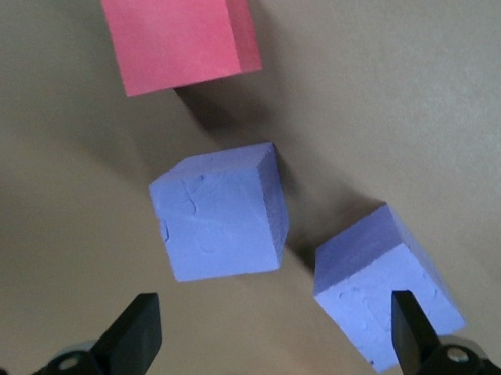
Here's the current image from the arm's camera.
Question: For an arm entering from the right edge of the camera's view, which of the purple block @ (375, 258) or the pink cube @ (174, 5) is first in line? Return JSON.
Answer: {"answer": "the purple block"}

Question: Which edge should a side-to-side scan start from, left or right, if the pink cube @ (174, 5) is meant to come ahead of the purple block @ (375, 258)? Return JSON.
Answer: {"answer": "left"}

